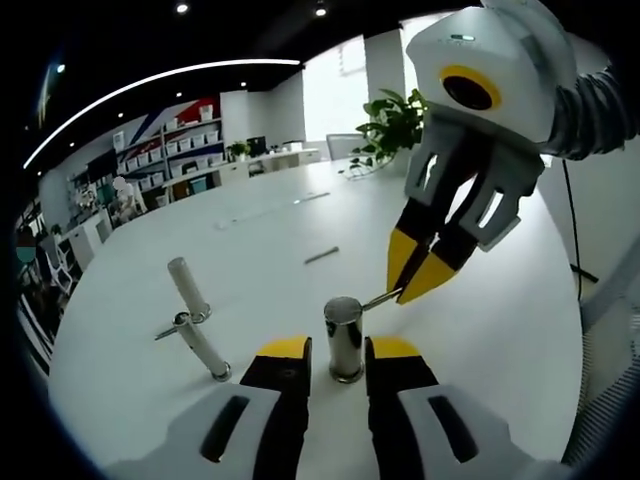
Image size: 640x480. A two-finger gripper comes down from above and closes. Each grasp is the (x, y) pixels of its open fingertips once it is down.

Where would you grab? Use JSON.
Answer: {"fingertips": [[188, 371], [214, 327]]}

